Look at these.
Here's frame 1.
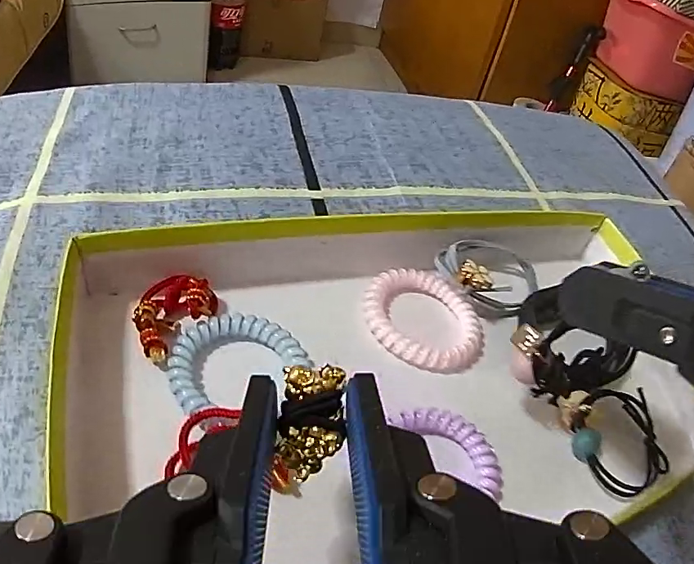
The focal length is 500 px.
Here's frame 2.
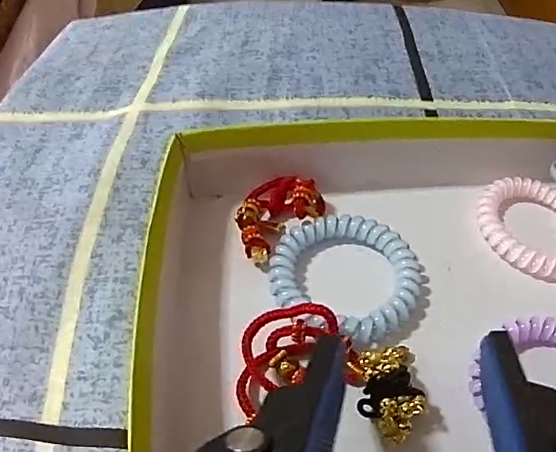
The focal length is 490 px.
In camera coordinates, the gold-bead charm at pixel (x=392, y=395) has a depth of 5.2 inches.
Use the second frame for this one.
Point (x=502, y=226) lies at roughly 6.9 inches from the camera.
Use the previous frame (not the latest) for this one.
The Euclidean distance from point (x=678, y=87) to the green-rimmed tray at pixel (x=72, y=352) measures 46.6 inches.
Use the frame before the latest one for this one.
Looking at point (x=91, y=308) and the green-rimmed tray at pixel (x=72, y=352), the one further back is point (x=91, y=308).
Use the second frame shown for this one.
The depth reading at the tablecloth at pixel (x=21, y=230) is 7.8 inches.
